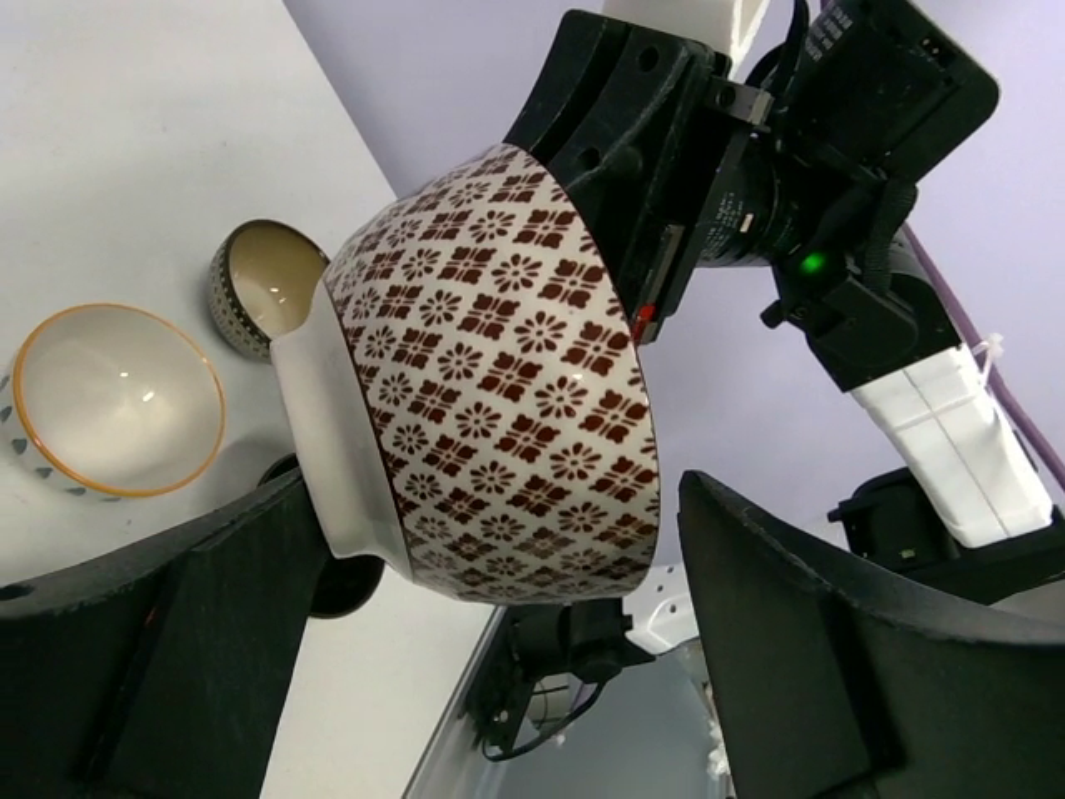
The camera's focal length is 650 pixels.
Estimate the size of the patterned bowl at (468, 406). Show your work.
True span ≈ 9.1 cm
Edge pixels: (410, 198), (522, 602)
Span in pixels = √((522 − 410)² + (602 − 198)²) = 419 px
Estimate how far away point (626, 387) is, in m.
0.11
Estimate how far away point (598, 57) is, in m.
0.20
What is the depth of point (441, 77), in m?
0.71
